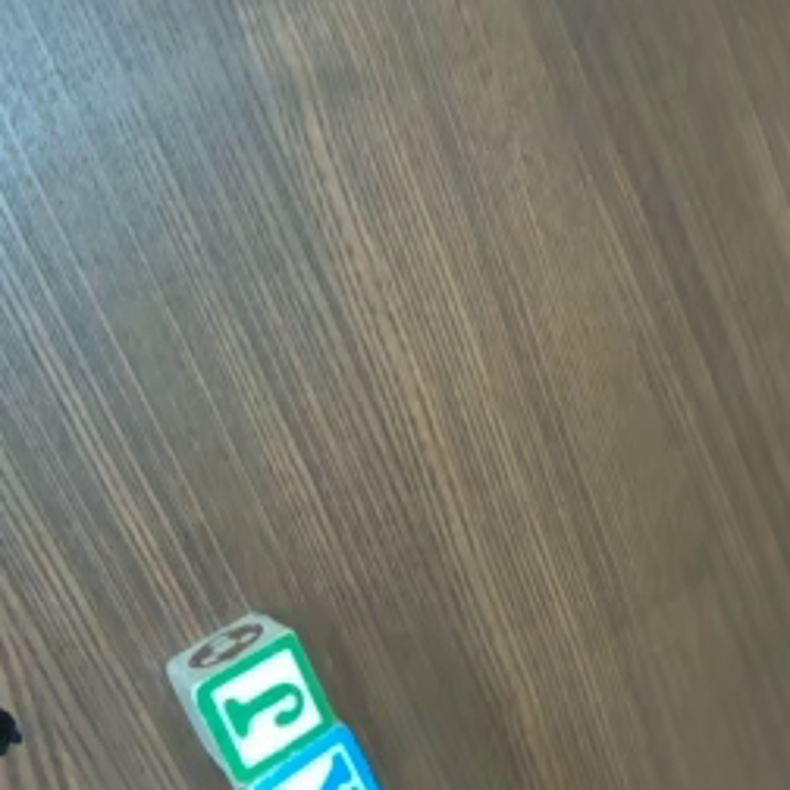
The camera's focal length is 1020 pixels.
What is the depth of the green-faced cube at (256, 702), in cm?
26.9
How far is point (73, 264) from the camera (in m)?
0.270
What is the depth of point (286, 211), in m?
0.301
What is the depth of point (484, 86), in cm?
33.8
